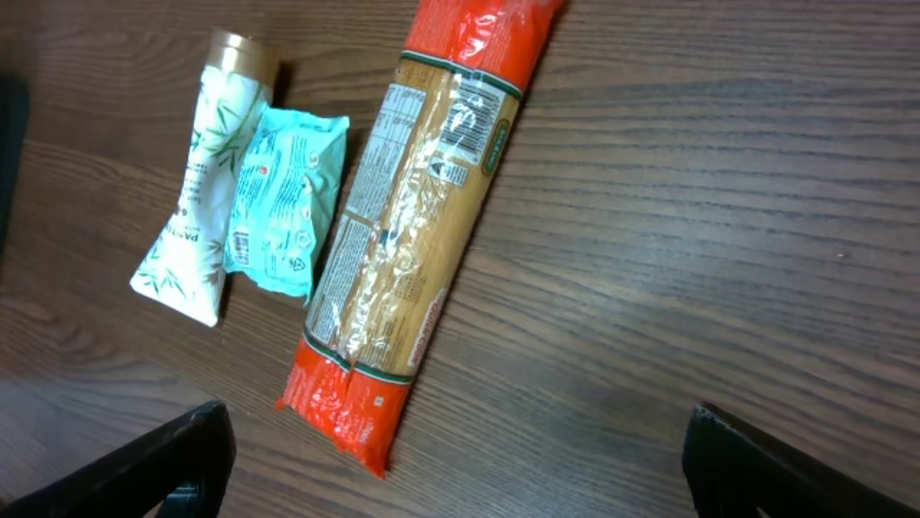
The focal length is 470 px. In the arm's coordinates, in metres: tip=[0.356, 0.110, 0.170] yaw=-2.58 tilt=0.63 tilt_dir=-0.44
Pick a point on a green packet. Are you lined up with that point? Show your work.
Green packet: at (282, 213)
Where the gripper would land if it went straight down: (574, 345)
Gap right in the picture: about -0.191 m
Gap up in the picture: about 0.083 m
Picture right, in the arm's axes = (cos(yaw), sin(yaw)) = (cos(-2.58), sin(-2.58)) = (-0.846, -0.533)
Picture up, in the arm's axes = (-sin(yaw), cos(yaw)) = (0.533, -0.846)
Move = gap right * picture right + gap up * picture up = -0.191 * (-0.846, -0.533) + 0.083 * (0.533, -0.846) = (0.206, 0.032) m
Target = tip + move = (0.356, 0.110) + (0.206, 0.032) = (0.562, 0.142) m
Length of the move = sqrt(0.206^2 + 0.032^2) = 0.208 m
Lined up (within 0.02 m)? 0.208 >= 0.02, so no
